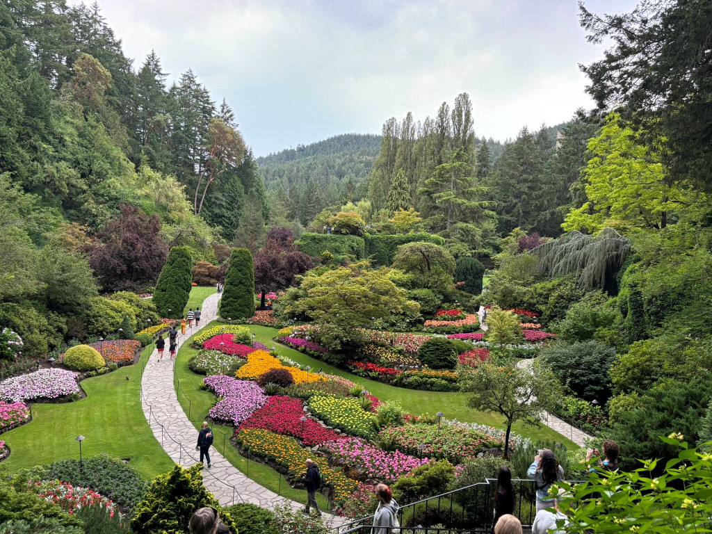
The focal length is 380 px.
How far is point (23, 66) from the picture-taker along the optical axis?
33312 mm

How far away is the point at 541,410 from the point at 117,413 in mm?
12239

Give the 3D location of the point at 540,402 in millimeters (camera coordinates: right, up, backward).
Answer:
(4698, -3459, -9797)

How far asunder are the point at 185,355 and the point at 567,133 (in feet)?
171

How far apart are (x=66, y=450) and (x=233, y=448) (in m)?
3.95

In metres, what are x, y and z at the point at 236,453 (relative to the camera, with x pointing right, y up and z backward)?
(-3.23, -5.02, -10.35)

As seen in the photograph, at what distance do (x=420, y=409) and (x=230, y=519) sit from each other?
9503mm

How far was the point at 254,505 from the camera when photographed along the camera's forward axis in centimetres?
718

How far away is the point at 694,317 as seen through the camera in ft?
36.1

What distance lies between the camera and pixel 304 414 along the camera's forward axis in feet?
40.9

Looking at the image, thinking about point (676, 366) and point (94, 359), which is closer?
point (676, 366)

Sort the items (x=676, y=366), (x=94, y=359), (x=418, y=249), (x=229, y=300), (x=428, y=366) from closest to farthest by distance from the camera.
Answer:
(x=676, y=366) → (x=94, y=359) → (x=428, y=366) → (x=229, y=300) → (x=418, y=249)

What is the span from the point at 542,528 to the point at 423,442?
22.0 feet

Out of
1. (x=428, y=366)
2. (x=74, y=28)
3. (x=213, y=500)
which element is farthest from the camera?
(x=74, y=28)

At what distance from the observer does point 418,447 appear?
32.6ft

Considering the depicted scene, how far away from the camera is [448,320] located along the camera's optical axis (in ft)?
86.0

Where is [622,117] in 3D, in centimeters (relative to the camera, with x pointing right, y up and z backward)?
(735, 411, -1062)

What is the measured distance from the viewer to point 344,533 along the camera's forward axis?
5.31 meters

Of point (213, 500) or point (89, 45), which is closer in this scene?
point (213, 500)

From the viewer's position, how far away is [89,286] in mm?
17906

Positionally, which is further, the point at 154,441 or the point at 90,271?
the point at 90,271

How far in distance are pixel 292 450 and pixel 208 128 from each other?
165 ft

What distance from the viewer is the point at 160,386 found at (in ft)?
45.8
